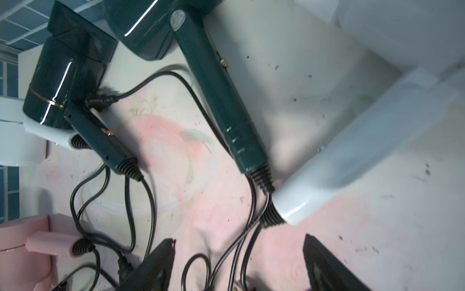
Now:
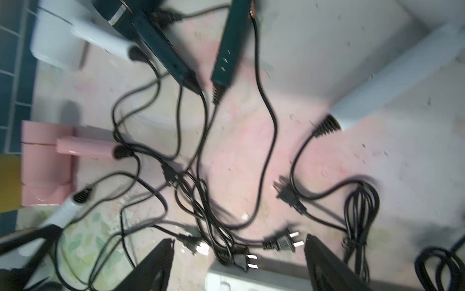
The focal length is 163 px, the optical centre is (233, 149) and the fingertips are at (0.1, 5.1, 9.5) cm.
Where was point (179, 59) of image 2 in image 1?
[113, 146]
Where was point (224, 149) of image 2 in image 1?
[176, 240]
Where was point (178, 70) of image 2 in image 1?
[112, 161]
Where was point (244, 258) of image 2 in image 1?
out of view
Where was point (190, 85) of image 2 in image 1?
[129, 172]
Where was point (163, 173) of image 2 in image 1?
[118, 272]
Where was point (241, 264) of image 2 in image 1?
out of view
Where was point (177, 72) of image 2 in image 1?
[112, 162]
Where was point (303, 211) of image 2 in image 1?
out of view
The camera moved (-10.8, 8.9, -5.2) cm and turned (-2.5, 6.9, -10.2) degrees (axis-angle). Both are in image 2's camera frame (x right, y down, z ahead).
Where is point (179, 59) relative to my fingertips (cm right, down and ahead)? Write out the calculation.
Match in image 1: (113, 146)
Lens distortion: small
Corrected for the turn = (113, 146) rotated by (2.5, -6.9, 10.2) degrees = (82, 113)
Parallax in x = 82 - 179 = -97 px
Pixels from centre = 82 - 233 = -151 px
Depth = (focal length * move right - pixels from centre * move ahead) / parallax = (163 * (-10.8) - (-151) * (-5.2)) / (-97) = (-1760.4 - 785.2) / (-97) = -2545.6 / (-97) = 26.2 cm
Right of the camera: about -8.7 cm
Down from the camera: about -13.6 cm
Offset = (right, down, depth) - fingertips = (-8.7, -13.6, 26.2) - (0.1, 5.1, 9.5) = (-8.8, -18.7, 16.7) cm
Between the fingers? no
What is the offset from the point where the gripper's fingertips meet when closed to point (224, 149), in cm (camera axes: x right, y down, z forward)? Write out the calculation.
Match in image 1: (176, 240)
Lens distortion: small
Corrected for the turn = (176, 240) rotated by (2.5, -6.9, 10.2) degrees = (139, 222)
Parallax in x = 139 - 224 = -85 px
Pixels from centre = 139 - 233 = -94 px
Depth = (focal length * move right - pixels from centre * move ahead) / parallax = (163 * (-10.8) - (-94) * (-5.2)) / (-85) = (-1760.4 - 488.8) / (-85) = -2249.2 / (-85) = 26.5 cm
Right of the camera = (x - centre x) * depth / focal length = (224 - 233) * 26.5 / 163 = -1.5 cm
Down from the camera = (y - centre y) * depth / focal length = (149 - 149) * 26.5 / 163 = 0.0 cm
Offset = (right, down, depth) - fingertips = (-1.5, 0.0, 26.5) - (0.1, 5.1, 9.5) = (-1.6, -5.1, 17.0) cm
Between the fingers? no
